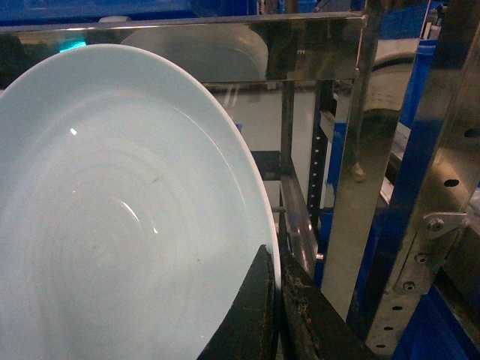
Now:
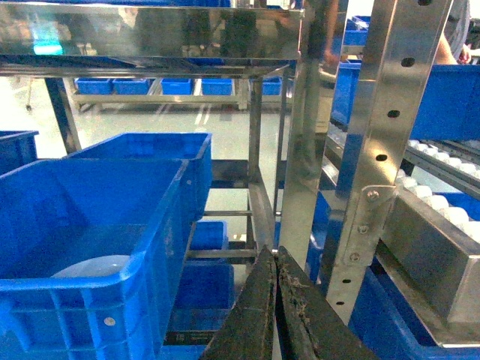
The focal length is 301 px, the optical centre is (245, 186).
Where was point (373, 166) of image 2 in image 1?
[440, 192]
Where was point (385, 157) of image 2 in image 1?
[457, 182]
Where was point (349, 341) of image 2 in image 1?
on the gripper
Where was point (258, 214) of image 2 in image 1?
[292, 212]
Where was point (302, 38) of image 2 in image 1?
[362, 51]
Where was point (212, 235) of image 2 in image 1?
hidden
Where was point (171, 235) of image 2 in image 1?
hidden
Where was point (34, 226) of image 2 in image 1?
hidden
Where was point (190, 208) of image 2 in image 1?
hidden
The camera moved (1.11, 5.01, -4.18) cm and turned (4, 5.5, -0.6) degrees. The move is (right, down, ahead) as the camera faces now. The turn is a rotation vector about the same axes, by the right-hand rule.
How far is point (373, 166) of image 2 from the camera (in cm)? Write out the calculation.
Same point in image 1: (440, 192)
Lens distortion: small
With the camera's turn undone = (440, 192) rotated by (-4, -5.5, 0.6) degrees = (402, 214)
Disparity in y = 214 − 166 = 48 px
Pixels from centre = 214 − 186 = 28 px
Depth = (focal length × move down − pixels from centre × move ahead) / disparity = (301 × 5.01 − 28 × (-4.18)) / 48 = (1508.01 − (-117.04)) / 48 = 1625.05 / 48 = 33.9 cm
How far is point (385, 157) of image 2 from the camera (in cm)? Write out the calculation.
Same point in image 1: (457, 182)
Lens distortion: small
With the camera's turn undone = (457, 182) rotated by (-4, -5.5, 0.6) degrees = (417, 205)
Disparity in y = 205 − 157 = 48 px
Pixels from centre = 205 − 186 = 19 px
Depth = (focal length × move down − pixels from centre × move ahead) / disparity = (301 × 5.01 − 19 × (-4.18)) / 48 = (1508.01 − (-79.42)) / 48 = 1587.43 / 48 = 33.1 cm
